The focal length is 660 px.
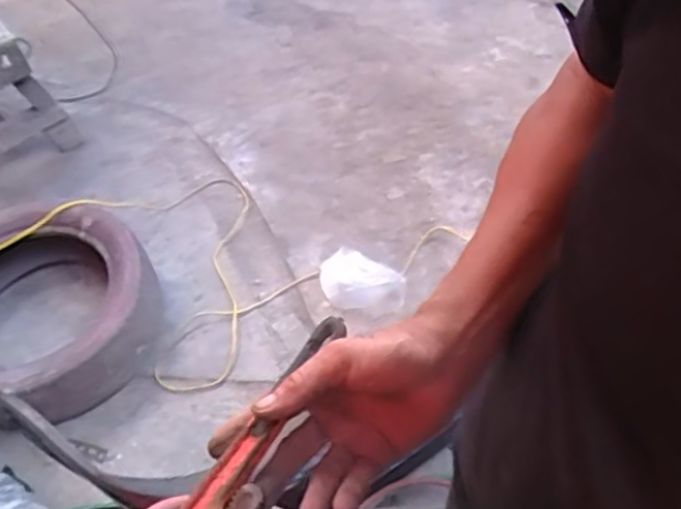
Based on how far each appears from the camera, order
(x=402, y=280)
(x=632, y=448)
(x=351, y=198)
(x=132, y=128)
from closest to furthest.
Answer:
(x=632, y=448), (x=402, y=280), (x=351, y=198), (x=132, y=128)

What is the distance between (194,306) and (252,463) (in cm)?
126.6

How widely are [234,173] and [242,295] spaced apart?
1.362 feet

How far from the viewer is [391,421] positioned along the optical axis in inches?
16.46

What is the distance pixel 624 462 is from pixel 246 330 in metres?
1.342

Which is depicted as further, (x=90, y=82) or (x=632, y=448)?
(x=90, y=82)

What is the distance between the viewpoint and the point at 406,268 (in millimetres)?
1641

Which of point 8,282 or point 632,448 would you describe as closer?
point 632,448

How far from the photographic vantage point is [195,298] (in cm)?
163.0

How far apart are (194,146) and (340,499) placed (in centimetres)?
171.2

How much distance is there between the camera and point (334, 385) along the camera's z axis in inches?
15.78

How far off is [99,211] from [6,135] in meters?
0.439

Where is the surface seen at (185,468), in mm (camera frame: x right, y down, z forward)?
(-330, 457, 1392)

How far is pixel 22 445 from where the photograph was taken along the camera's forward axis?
4.613 feet

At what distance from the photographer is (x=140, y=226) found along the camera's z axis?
1.746 meters

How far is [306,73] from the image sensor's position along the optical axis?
7.101ft

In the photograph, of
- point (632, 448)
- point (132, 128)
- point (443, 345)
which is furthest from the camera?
point (132, 128)

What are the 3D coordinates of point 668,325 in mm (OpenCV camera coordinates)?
(132, 29, 259)

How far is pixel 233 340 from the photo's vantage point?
5.122 ft

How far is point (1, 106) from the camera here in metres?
1.845

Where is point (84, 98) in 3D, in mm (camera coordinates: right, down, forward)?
(-807, -490, 2115)

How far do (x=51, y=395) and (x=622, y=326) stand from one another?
4.347 ft
